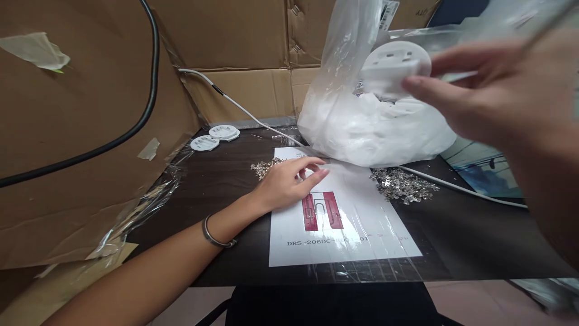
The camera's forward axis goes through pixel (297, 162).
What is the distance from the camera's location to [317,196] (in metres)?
0.264

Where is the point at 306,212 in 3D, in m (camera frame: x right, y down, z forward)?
(0.016, 0.112, 0.241)

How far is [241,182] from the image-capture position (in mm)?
291

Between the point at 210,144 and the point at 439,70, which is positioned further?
the point at 210,144

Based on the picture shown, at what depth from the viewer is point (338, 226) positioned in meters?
0.226

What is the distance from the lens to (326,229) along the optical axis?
0.221 metres

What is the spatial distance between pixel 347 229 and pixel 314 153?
0.210 meters

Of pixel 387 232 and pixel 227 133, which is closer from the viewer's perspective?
pixel 387 232

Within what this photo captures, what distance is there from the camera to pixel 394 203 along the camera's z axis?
254 mm

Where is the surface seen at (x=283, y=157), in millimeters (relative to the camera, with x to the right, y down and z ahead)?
(-34, -17, 344)

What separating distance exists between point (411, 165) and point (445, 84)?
0.906 feet

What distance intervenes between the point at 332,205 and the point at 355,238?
67 mm

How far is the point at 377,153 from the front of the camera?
0.276 m

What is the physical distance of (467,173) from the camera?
0.934 ft

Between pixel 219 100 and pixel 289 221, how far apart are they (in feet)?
1.371

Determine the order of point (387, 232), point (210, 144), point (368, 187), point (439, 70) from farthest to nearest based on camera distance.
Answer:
point (210, 144), point (368, 187), point (387, 232), point (439, 70)

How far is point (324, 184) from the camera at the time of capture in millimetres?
284

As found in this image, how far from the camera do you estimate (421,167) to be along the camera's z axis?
318 millimetres

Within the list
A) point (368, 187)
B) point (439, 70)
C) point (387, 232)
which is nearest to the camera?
point (439, 70)

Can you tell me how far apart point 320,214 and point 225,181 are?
0.206m

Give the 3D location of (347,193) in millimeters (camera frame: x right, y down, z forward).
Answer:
(94, 77, 269)

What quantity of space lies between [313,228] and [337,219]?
44 millimetres

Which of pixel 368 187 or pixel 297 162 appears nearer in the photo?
pixel 297 162
